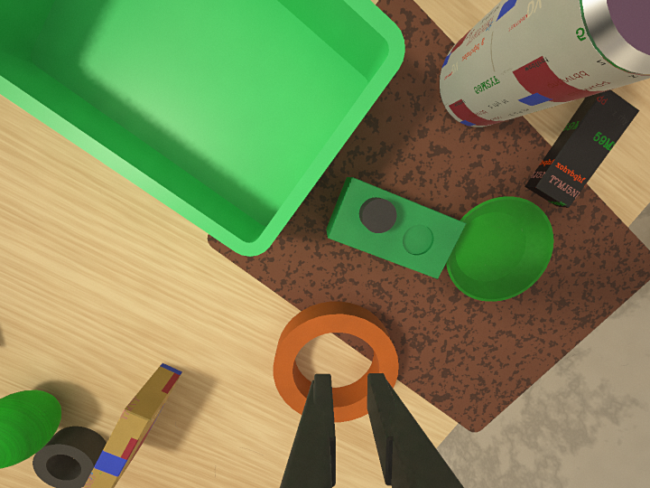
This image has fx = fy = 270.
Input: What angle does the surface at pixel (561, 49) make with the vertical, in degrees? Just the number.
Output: 0
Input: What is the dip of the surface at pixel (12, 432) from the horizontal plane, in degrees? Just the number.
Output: 51
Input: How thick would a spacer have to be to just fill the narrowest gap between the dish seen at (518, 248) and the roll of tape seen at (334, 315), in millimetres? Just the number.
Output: 71
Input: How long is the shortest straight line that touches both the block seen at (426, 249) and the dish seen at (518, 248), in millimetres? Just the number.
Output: 5
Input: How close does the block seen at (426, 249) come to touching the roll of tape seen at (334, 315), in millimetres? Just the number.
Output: 56
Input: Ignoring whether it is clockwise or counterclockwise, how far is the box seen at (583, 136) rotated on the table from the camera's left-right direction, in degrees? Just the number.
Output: 62
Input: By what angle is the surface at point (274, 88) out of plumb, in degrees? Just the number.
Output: 90
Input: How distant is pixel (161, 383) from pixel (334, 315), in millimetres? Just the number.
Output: 164
